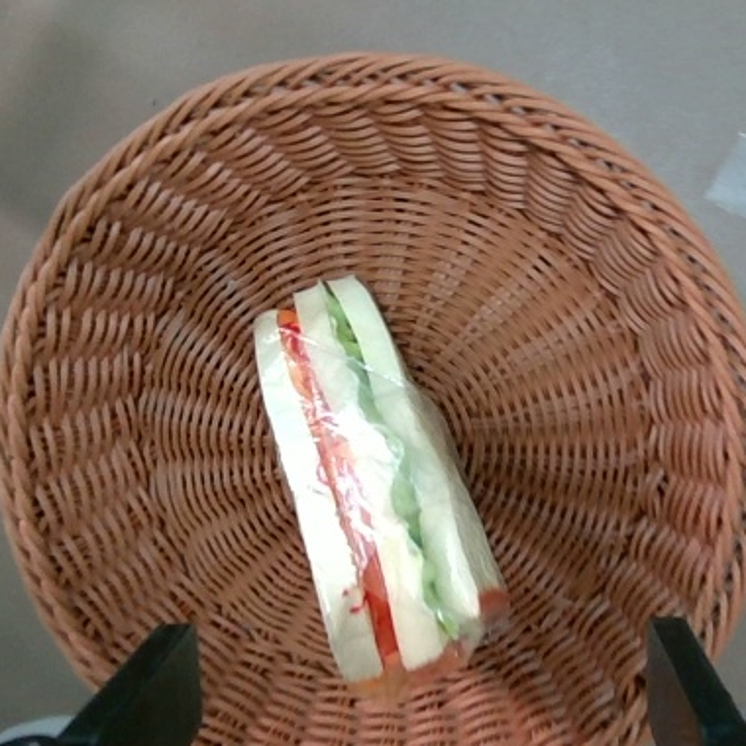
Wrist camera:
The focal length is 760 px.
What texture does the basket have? Woven wicker
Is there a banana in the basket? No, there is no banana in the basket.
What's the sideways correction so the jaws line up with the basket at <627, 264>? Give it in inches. 2.8 inches to the right
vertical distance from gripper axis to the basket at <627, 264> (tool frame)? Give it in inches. 2.5 inches up
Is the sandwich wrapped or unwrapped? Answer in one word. Wrapped
